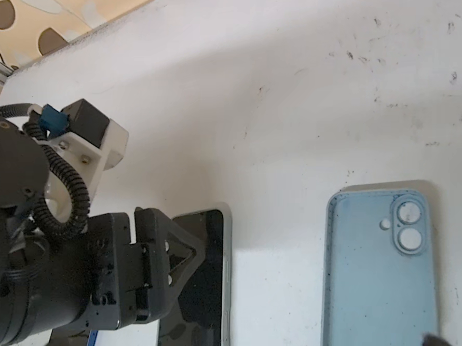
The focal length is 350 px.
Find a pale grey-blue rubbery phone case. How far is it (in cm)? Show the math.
Location: (380, 295)
Edges: (323, 319), (437, 321)
Apparent size = √((437 - 323)² + (321 - 319)²) = 114 px
Physical size ≈ 7.3 cm
Distance = focal length × physical size / apparent size = 350 × 7.3 / 114 = 22.4 cm
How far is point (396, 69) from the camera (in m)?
0.300
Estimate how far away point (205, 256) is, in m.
0.319
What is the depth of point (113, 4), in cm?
62.9
